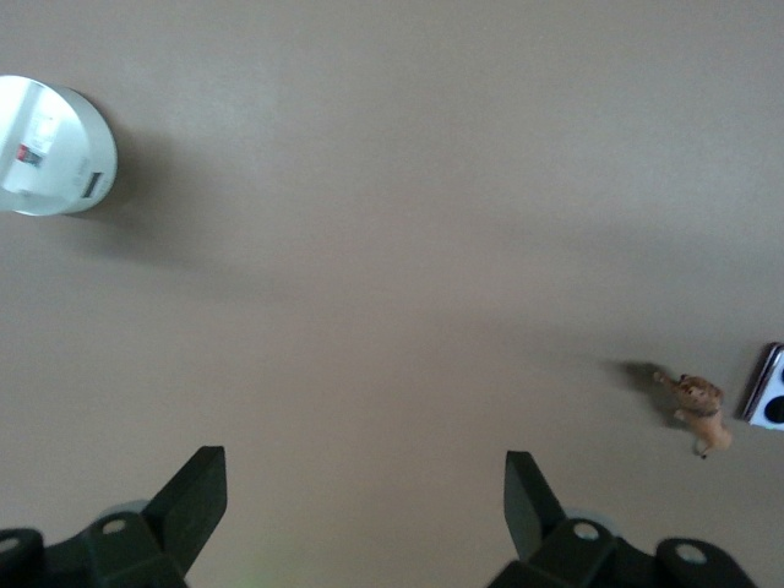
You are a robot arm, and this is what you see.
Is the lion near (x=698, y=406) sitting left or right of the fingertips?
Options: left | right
right
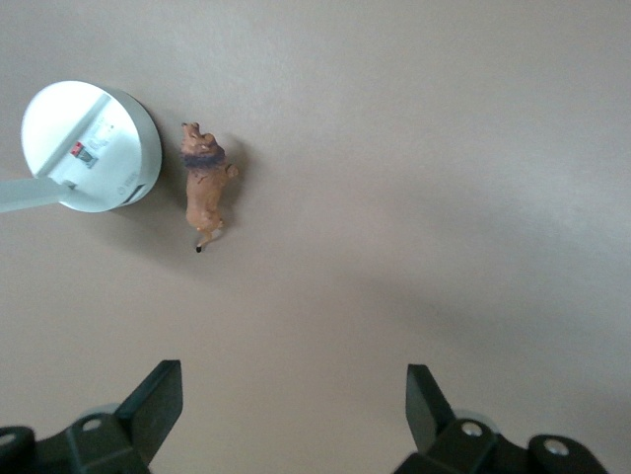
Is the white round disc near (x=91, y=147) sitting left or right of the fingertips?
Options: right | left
left
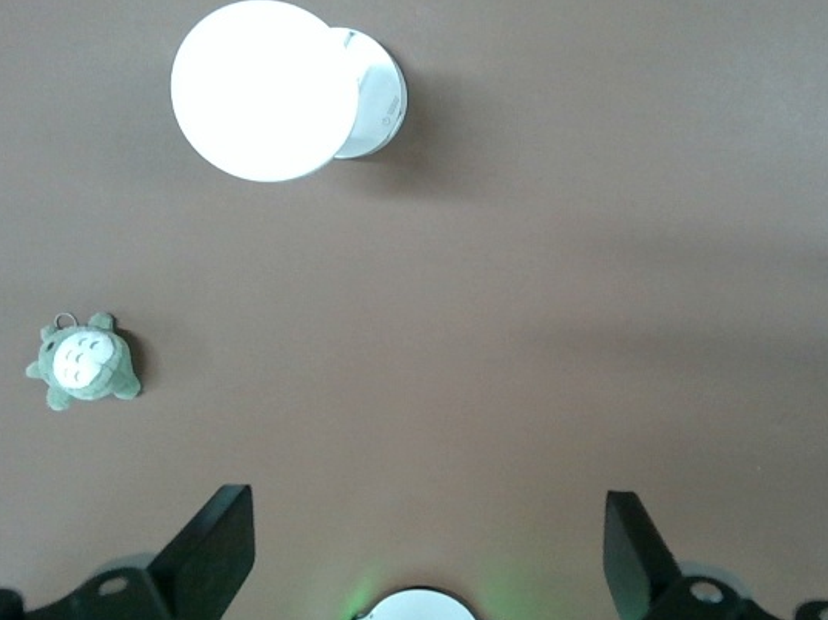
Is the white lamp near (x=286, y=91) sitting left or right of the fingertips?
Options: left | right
left
